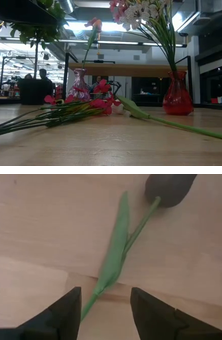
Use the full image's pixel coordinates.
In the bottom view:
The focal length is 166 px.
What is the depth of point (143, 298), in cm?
8.1
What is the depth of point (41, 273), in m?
0.14
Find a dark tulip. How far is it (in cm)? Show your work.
Pixel: (167, 185)
Endpoints: (145, 190), (188, 190)
Apparent span = 188 - 145 = 43 px
Real span: about 3.6 cm
Depth = focal length * real span / apparent span = 166 * 3.6 / 43 = 13.9 cm
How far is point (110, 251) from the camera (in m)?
0.15
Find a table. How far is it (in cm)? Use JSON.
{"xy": [6, 250], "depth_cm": 14.2}
